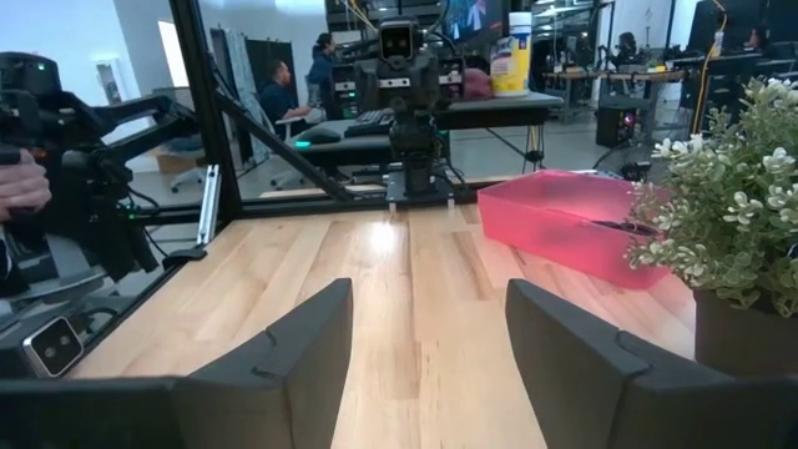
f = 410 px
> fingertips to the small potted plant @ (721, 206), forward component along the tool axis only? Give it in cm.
13.6 cm
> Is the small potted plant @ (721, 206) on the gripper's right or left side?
right
